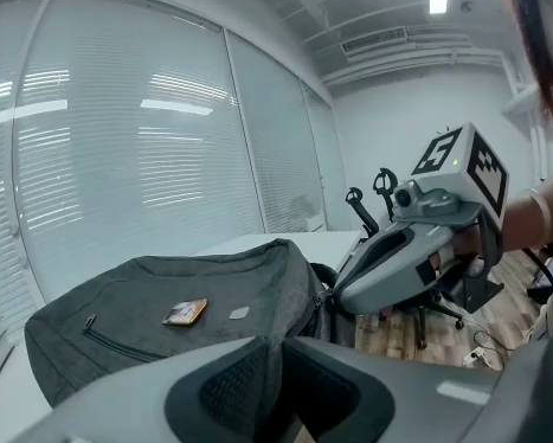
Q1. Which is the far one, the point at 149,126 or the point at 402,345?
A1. Of the two, the point at 149,126 and the point at 402,345, the farther is the point at 402,345.

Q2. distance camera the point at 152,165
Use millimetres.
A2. The camera is separated from the point at 152,165 by 625 millimetres.

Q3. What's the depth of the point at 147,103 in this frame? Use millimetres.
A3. The distance from the camera to the point at 147,103 is 605 millimetres.

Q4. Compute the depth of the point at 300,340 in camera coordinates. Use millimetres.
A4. The point at 300,340 lies at roughly 87 millimetres from the camera.

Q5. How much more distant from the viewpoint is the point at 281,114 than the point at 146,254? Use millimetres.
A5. Compared with the point at 146,254, the point at 281,114 is farther from the lens by 868 millimetres.

